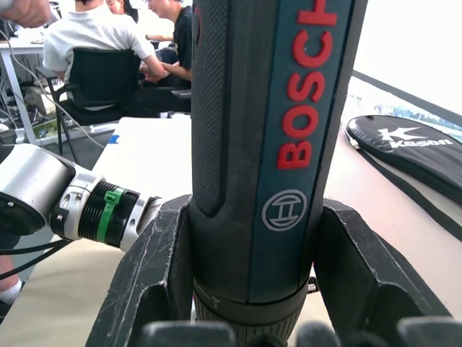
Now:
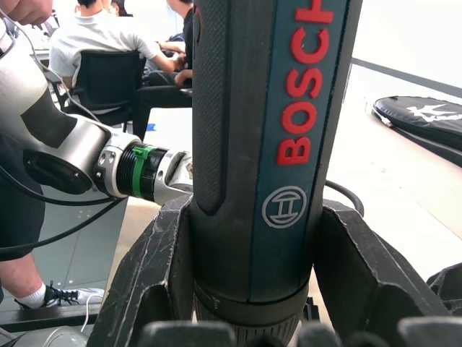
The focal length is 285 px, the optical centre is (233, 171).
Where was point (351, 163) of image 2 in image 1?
hidden
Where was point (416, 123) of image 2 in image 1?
[381, 149]
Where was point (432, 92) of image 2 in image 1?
[416, 109]
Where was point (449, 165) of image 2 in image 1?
[403, 196]
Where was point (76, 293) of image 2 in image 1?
hidden
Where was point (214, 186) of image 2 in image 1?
on the gripper
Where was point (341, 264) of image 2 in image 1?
on the gripper
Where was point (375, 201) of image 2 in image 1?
hidden
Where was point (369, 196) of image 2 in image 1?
hidden
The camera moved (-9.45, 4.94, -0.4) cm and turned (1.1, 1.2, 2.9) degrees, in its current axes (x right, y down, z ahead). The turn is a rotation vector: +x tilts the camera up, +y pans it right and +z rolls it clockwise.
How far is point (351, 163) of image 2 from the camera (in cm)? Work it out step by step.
In image 1: hidden, so can't triangulate
Depth ≈ 48.7 cm
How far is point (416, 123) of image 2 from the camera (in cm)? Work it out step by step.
In image 1: (381, 149)
Lens distortion: small
Without the rotation = (381, 149) rotated by (-1.1, -1.2, -2.9) degrees = (372, 147)
Disparity in x = 372 − 416 = -44 px
Pixels from centre = 372 − 233 = 139 px
Depth = (focal length × move right − pixels from centre × move ahead) ÷ disparity = (285 × (-9.45) − 139 × (-0.4)) ÷ (-44) = (-2693.25 − (-55.6)) ÷ (-44) = -2637.65 ÷ (-44) = 59.9 cm
